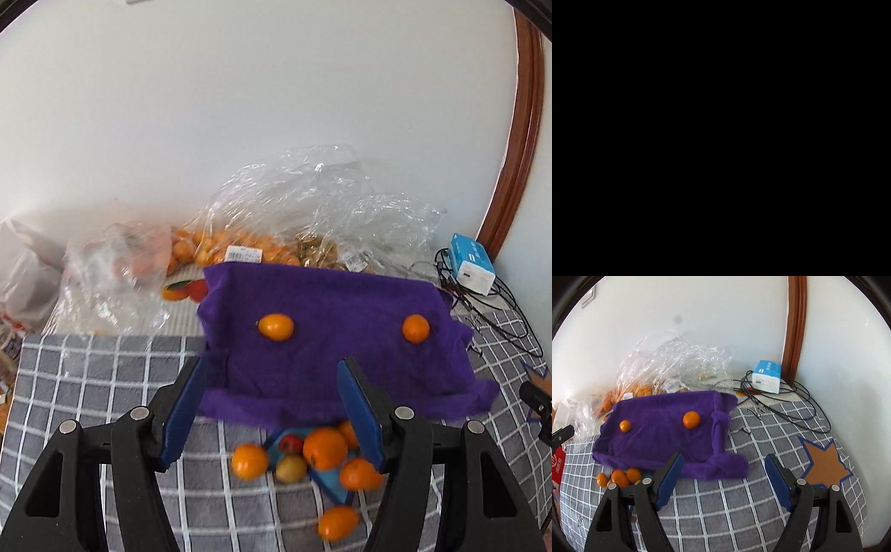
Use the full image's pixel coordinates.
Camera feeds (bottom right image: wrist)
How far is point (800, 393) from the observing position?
0.41 m

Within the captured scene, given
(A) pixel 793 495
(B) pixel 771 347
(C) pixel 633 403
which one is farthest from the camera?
(B) pixel 771 347

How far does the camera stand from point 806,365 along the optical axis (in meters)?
0.41

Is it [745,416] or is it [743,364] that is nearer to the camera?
[745,416]

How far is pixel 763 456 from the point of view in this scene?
0.756 ft

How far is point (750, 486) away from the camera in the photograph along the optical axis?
0.20 m

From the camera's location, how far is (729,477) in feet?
0.69

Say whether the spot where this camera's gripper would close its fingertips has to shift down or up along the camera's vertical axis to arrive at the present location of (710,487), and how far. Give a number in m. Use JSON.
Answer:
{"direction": "down", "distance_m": 0.080}

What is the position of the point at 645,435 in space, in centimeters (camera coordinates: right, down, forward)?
(-19.0, 3.6, 27.4)

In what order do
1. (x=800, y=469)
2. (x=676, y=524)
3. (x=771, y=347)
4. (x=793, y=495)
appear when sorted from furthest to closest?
(x=771, y=347), (x=800, y=469), (x=676, y=524), (x=793, y=495)

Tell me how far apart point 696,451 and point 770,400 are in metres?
0.26

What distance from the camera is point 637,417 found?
316mm

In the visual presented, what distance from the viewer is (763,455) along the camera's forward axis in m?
0.24

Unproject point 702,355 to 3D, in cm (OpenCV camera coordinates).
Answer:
(-6.4, -19.0, 34.2)

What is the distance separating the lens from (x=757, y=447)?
0.24m

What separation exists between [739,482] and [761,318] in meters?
0.52

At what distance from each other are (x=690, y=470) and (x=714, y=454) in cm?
5.0

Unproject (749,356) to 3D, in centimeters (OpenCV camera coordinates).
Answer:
(9.9, -25.3, 46.4)

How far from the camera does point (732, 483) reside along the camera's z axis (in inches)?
8.18

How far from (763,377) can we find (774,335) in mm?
230

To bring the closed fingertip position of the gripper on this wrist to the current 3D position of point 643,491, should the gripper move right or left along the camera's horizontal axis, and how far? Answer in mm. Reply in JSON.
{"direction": "left", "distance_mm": 47}

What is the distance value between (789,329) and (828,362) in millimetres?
208

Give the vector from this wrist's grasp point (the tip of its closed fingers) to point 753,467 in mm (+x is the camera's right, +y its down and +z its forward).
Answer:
(53, 49, 93)

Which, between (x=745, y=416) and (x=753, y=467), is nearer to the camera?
(x=753, y=467)

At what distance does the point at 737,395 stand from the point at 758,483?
0.26m

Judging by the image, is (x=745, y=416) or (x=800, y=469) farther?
(x=745, y=416)

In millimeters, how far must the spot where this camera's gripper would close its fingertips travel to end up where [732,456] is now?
78
